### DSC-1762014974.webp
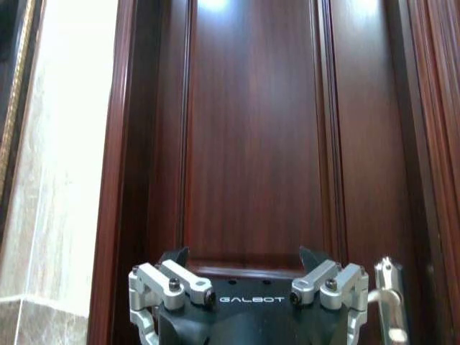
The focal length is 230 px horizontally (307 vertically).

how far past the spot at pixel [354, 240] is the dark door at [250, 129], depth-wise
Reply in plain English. It's 148 mm farther away.
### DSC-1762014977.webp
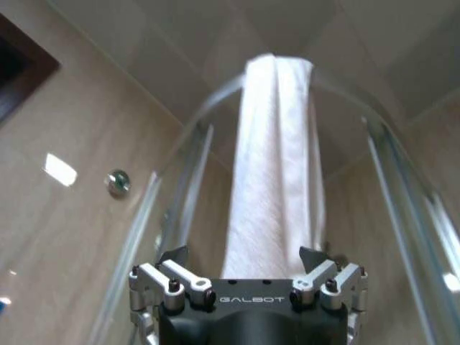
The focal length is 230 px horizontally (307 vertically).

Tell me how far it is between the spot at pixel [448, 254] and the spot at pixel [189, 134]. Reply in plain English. 977 mm or so.
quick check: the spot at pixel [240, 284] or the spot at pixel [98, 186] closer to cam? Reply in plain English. The spot at pixel [240, 284].
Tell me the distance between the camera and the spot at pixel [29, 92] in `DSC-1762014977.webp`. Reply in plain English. The camera is 910 mm from the spot at pixel [29, 92] in `DSC-1762014977.webp`.
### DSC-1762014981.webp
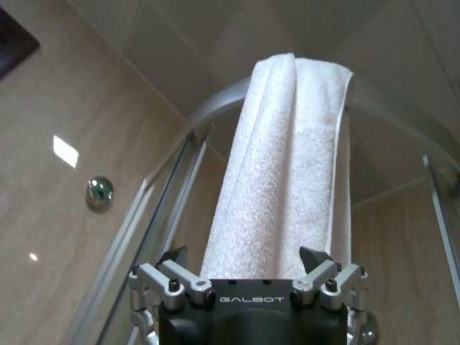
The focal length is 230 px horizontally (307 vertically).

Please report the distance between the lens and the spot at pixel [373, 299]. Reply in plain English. About 910 mm.
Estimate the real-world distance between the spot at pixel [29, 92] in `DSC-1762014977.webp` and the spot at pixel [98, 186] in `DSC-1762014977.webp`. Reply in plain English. About 374 mm, straight-line.
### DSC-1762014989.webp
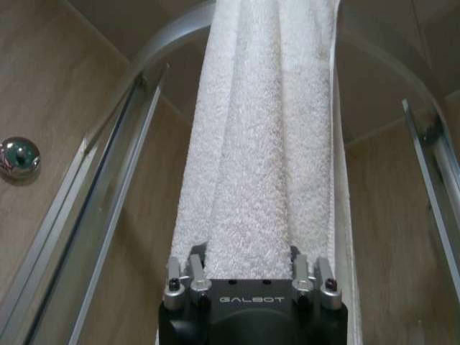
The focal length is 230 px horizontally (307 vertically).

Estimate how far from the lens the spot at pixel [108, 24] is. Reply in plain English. 879 mm.
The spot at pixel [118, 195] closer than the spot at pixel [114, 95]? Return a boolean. true
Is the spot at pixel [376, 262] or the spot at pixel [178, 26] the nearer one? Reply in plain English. The spot at pixel [178, 26] is closer to the camera.
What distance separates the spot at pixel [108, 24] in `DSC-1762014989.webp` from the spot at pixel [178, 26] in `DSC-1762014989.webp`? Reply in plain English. That's roughly 586 mm.
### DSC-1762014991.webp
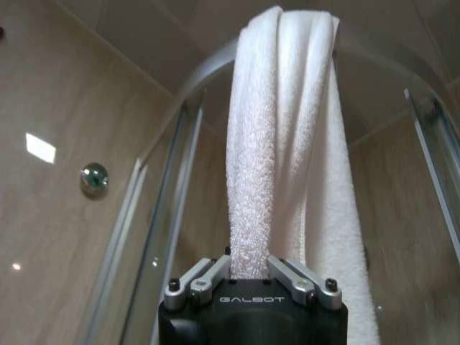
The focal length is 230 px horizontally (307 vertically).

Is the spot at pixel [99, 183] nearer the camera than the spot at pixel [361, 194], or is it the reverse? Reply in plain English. The spot at pixel [99, 183] sits closer.
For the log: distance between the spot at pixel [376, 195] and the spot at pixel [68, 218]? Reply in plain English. ~1183 mm
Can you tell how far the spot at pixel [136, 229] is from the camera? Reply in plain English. The spot at pixel [136, 229] sits about 840 mm away.
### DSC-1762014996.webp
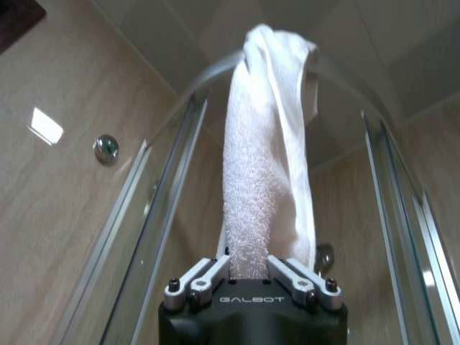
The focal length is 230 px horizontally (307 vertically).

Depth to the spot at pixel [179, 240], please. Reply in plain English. Approximately 1098 mm.
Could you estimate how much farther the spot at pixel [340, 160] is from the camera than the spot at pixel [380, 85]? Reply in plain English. About 265 mm further away.
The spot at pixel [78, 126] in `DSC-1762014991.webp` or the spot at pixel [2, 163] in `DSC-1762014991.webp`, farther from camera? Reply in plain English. The spot at pixel [78, 126] in `DSC-1762014991.webp` is deeper.
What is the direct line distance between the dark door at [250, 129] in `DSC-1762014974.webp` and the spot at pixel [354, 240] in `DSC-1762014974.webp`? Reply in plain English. It comes to 306 mm.
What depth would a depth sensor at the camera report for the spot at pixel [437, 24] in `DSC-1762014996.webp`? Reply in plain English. The camera is 881 mm from the spot at pixel [437, 24] in `DSC-1762014996.webp`.
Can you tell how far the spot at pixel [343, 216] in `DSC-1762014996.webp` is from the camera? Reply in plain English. Approximately 1166 mm.
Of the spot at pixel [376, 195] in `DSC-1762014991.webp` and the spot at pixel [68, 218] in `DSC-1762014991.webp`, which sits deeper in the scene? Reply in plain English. It's the spot at pixel [376, 195] in `DSC-1762014991.webp`.
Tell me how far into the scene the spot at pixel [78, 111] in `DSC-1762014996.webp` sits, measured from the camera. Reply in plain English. 935 mm.
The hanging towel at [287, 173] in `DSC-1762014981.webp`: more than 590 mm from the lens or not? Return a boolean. false
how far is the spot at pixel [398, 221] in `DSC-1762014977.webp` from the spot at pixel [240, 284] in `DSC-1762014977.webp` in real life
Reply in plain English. Around 604 mm, point to point.
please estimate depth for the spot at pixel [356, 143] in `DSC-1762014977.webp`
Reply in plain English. Its depth is about 1238 mm.
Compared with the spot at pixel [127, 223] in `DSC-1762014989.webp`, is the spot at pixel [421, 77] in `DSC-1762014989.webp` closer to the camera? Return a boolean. true
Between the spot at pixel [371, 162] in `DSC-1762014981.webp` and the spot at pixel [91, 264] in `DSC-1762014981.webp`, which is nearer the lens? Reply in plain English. The spot at pixel [91, 264] in `DSC-1762014981.webp` is the nearer one.
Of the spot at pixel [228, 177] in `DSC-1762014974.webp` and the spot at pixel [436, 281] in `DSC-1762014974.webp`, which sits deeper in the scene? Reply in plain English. Looks like the spot at pixel [228, 177] in `DSC-1762014974.webp`.
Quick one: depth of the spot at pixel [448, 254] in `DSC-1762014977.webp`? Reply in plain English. Roughly 799 mm from the viewpoint.
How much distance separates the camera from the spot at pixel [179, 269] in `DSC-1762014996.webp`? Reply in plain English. Roughly 1051 mm.
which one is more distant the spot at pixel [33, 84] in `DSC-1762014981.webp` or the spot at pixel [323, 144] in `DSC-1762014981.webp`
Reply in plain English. The spot at pixel [33, 84] in `DSC-1762014981.webp`.
